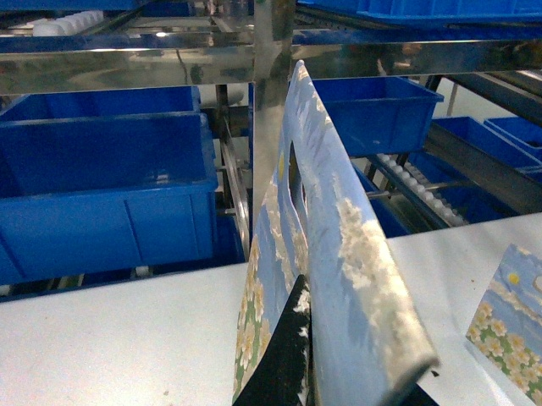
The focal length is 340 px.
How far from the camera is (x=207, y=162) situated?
1.913ft

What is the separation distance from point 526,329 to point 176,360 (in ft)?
1.422

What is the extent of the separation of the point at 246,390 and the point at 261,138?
1.109 ft

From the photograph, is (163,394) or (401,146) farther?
(401,146)

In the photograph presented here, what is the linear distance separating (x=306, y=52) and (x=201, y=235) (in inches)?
14.27

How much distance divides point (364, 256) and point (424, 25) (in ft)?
1.286

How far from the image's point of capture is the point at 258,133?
374mm

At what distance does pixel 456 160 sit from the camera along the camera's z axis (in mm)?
963

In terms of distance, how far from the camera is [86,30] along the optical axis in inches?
16.69

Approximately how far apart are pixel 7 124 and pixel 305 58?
721 mm

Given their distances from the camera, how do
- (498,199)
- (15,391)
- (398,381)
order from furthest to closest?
(498,199) > (15,391) > (398,381)

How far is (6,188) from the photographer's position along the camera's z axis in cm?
72.5

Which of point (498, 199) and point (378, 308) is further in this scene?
point (498, 199)

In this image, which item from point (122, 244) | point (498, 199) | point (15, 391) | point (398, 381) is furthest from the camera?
point (498, 199)

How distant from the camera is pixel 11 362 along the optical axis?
17.18 inches

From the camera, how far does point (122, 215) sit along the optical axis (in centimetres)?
51.8

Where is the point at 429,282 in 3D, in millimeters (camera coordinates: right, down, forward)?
(254, 119, 568)

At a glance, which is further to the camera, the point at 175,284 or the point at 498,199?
the point at 498,199

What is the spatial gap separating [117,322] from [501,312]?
0.512 meters

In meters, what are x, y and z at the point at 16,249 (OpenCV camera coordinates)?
(-0.400, 0.058, 0.514)

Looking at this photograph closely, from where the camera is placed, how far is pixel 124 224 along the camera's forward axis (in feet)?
1.740

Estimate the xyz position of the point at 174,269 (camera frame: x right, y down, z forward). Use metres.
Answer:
(-0.188, 0.106, 0.615)

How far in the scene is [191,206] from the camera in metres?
0.543
